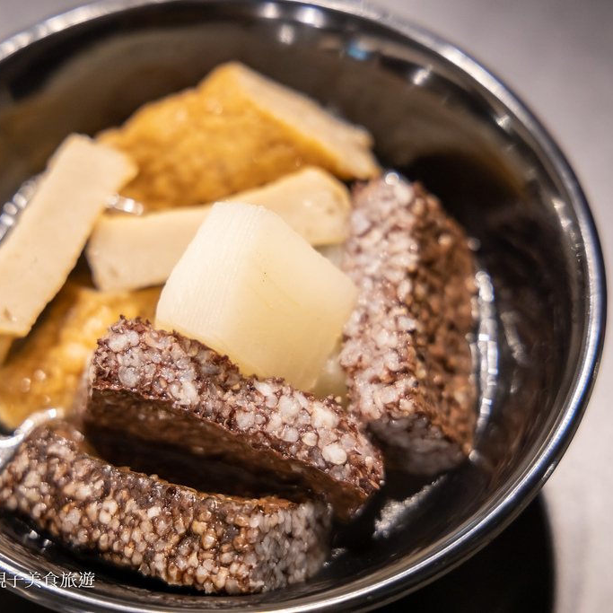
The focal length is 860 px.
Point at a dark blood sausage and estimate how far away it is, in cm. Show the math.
Pixel: (162, 520)
Endpoints: (2, 475), (321, 564)
Size in the image = sqrt((321 - 2)^2 + (564 - 475)^2) = 331 px
Actual size: about 4.8 cm
Depth = focal length * actual size / size in the image = 860 * 4.8 / 331 = 12.5 cm
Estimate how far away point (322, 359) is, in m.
0.14
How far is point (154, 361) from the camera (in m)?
0.12
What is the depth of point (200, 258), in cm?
12.5
